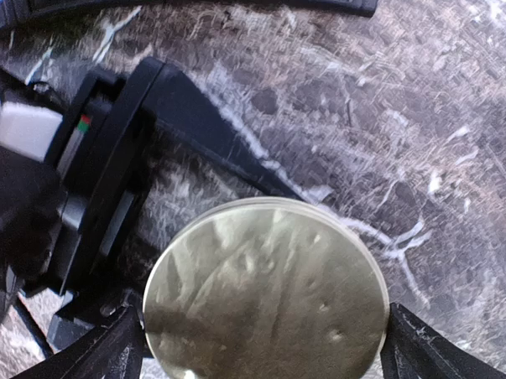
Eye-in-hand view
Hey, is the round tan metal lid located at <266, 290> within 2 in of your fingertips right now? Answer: yes
